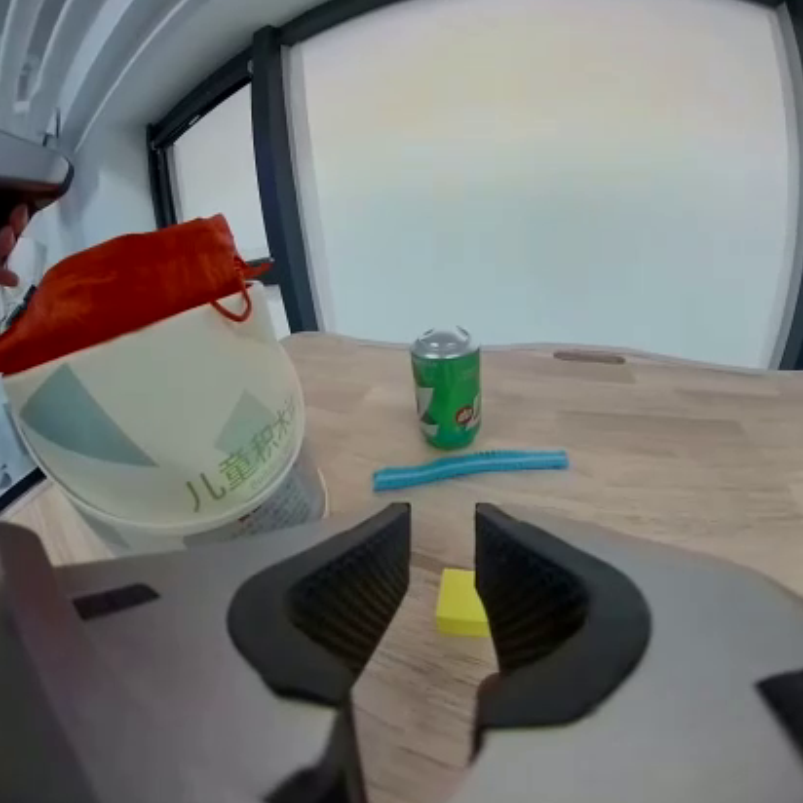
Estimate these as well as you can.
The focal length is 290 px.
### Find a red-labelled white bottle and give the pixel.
I can't spot any red-labelled white bottle.

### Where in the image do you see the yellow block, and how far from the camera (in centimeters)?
(455, 603), 13.5 centimeters

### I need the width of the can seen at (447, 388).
6.1 centimeters

